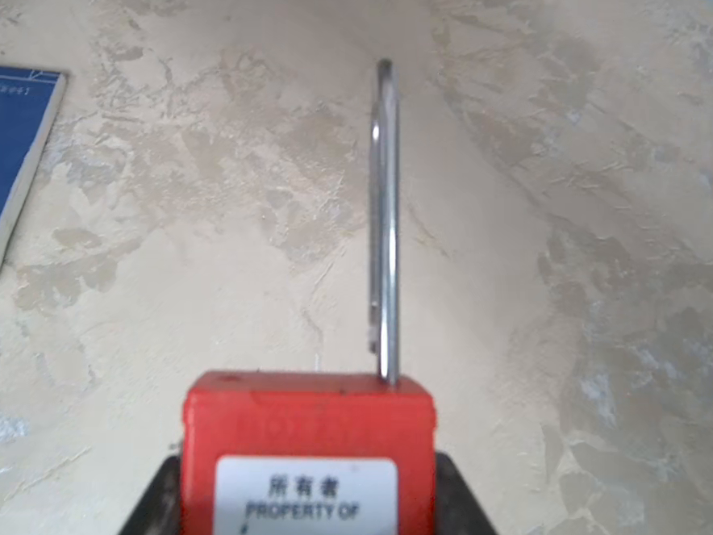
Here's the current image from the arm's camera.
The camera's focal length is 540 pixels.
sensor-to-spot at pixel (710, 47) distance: 345 mm
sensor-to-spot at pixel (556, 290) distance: 305 mm
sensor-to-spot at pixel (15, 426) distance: 278 mm
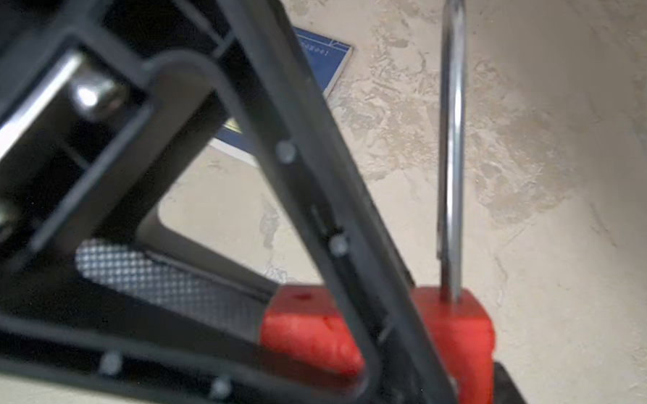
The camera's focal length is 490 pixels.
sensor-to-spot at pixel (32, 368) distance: 72 mm
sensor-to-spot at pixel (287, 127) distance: 68 mm
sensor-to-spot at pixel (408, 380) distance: 79 mm
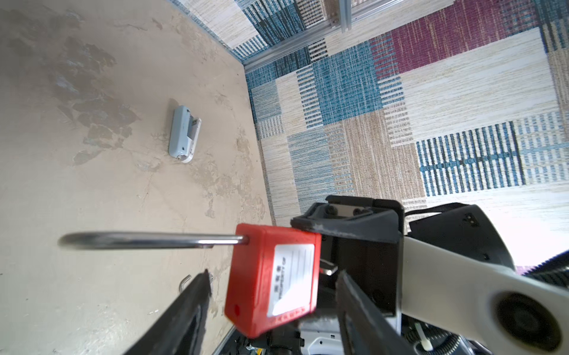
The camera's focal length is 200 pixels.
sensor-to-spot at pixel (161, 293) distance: 323 mm
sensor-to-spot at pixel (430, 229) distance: 189 mm
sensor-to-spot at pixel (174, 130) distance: 389 mm
